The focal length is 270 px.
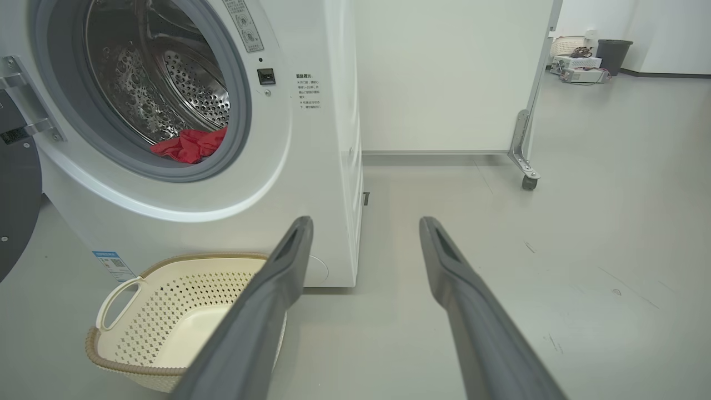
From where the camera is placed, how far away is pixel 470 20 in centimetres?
81.0

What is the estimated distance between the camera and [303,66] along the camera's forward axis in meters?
0.354

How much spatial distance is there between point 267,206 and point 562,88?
2767 millimetres

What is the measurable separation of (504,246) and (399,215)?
1.032ft

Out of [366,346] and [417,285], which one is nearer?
[366,346]

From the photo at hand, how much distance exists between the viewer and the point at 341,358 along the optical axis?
516 millimetres

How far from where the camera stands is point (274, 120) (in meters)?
0.415

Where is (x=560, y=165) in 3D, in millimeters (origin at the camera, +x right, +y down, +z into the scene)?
(844, -221, 1091)

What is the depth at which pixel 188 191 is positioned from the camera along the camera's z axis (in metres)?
0.500

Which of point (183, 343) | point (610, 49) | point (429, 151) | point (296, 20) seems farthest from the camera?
point (610, 49)

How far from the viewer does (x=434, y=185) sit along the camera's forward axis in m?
1.024

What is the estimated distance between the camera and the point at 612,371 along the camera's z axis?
1.506ft

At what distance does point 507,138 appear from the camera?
1.013 metres

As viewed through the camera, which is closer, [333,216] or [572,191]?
[333,216]

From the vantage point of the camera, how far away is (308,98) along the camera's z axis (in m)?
0.377

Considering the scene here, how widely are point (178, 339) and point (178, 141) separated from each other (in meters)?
0.410

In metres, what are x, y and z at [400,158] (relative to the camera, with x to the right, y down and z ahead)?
(0.210, -0.284, 1.242)

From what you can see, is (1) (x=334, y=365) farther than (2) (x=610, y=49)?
No

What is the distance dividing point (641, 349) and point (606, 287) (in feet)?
0.517

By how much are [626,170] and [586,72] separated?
6.690 ft

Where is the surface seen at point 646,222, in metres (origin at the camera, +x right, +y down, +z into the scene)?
(0.877, 0.010, 0.773)

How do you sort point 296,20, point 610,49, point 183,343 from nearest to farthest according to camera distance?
point 296,20, point 183,343, point 610,49

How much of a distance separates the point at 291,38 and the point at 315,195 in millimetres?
230
